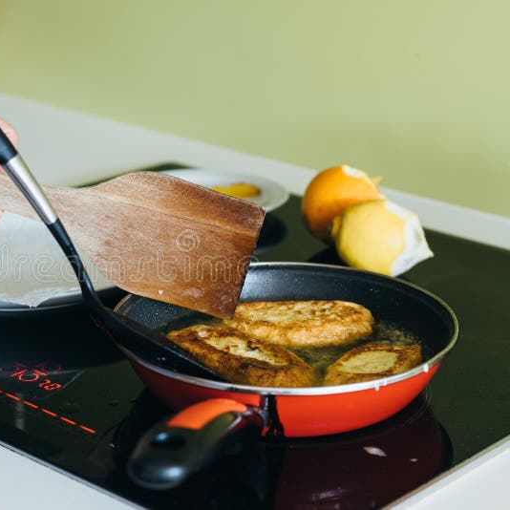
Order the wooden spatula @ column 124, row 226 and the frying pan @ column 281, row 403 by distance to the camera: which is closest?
the frying pan

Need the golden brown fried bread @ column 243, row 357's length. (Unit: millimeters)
about 98 mm

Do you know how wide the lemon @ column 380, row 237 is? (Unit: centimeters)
about 5.5 cm

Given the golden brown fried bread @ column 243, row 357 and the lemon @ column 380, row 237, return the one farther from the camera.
the lemon

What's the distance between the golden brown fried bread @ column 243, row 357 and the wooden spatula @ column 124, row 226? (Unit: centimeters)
about 12.9 cm

